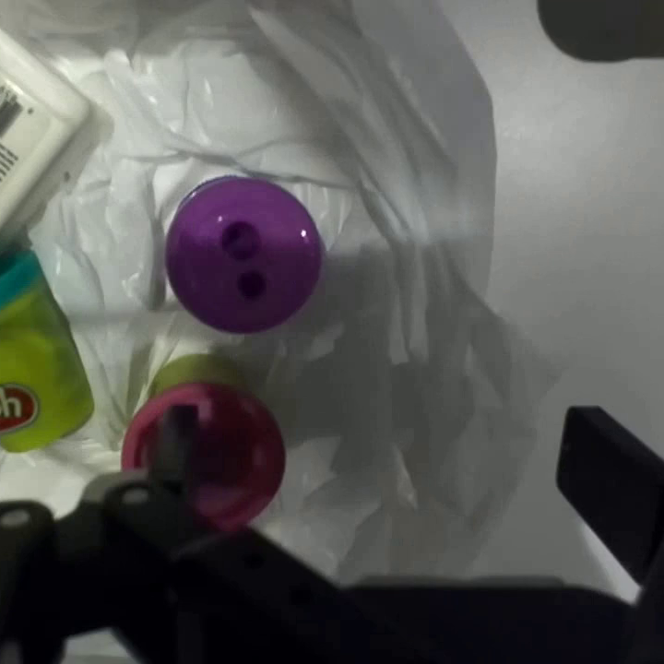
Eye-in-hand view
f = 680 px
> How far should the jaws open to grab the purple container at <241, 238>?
4.5 cm.
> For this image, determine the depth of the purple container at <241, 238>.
19.4 cm.
